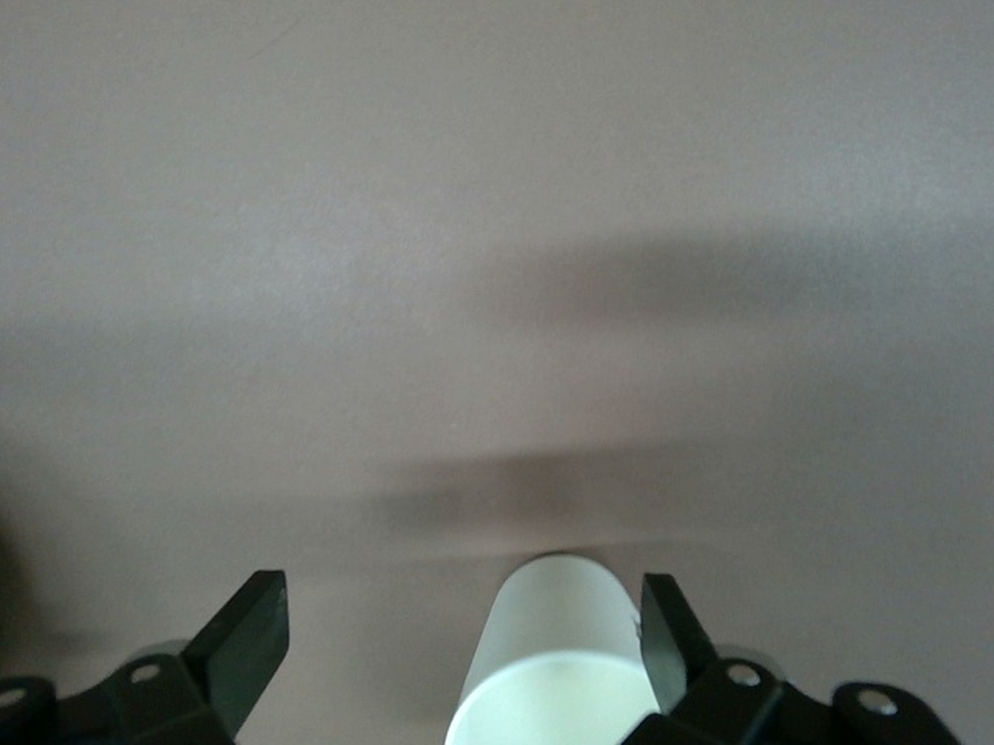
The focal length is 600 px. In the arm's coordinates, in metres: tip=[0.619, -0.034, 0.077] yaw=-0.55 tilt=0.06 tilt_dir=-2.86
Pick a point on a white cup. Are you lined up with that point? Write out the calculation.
White cup: at (556, 675)
Spot straight below the gripper: (485, 502)
Error right in the picture ≈ 0.025 m
Error up in the picture ≈ -0.023 m
Picture right, in the arm's axes = (cos(yaw), sin(yaw)) = (cos(-0.55), sin(-0.55)) = (0.853, -0.523)
Picture up, in the arm's axes = (-sin(yaw), cos(yaw)) = (0.523, 0.853)
Move = error right × picture right + error up × picture up = 0.025 × (0.853, -0.523) + (-0.023) × (0.523, 0.853) = (0.009, -0.033) m
Target = tip + move = (0.619, -0.034) + (0.009, -0.033) = (0.628, -0.067) m
Length of the move = √(0.009² + (-0.033)²) = 0.034 m
Lined up (within 0.02 m)? 0.034 ≥ 0.02, so no
